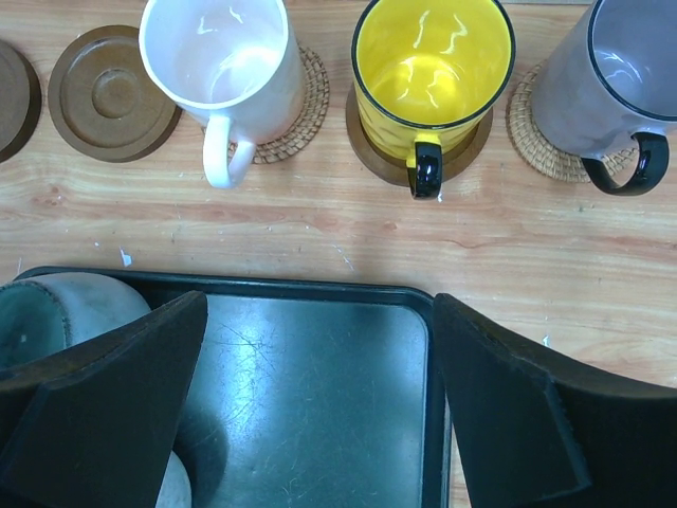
Operator: Work out which of the spot at <589, 176> and the spot at <124, 182> is closer to the camera.
Robot: Between the spot at <589, 176> and the spot at <124, 182>, the one closer to the camera is the spot at <589, 176>.
Operator: How much distance lies between the spot at <336, 311> and the spot at <124, 182>, point to point? A rough figure will do.
Robot: The segment joining the spot at <336, 311> and the spot at <124, 182> has a length of 20 cm.
Operator: What is the distance between the camera and the spot at <107, 138>? A rough figure will do.
Robot: The distance from the camera to the spot at <107, 138> comes out to 33 cm.
Operator: How far is the spot at <548, 320> from me, looking through this camera? A rough figure will do.
Robot: The scene depth at the spot at <548, 320> is 30 cm.
